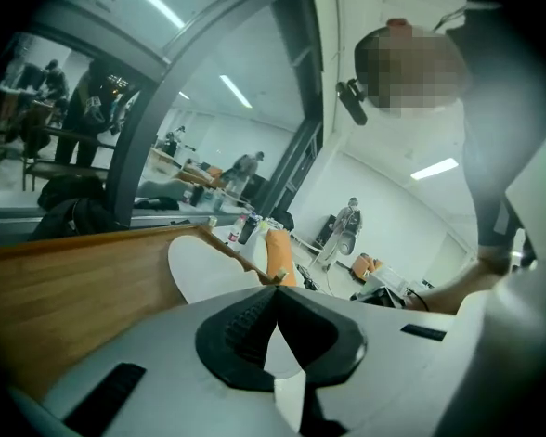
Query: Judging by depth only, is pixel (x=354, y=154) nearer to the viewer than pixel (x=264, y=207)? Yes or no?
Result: no
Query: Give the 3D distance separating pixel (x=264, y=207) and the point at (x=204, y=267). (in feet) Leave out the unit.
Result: 6.0
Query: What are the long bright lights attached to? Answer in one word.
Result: Ceiling
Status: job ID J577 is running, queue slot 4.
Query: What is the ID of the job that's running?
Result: The running job's ID is J577.
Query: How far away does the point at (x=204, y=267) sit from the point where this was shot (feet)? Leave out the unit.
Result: 0.7
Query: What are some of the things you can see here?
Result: I can see a black gripper, a wooden panel, windows, ceiling lights, an orange object, a bottle and several people.
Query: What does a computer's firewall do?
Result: It filters network traffic.
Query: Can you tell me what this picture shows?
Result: It is a tilted wide-angle view from a gripper in a bright indoor room, with someone leaning in close on the right and other people further away.
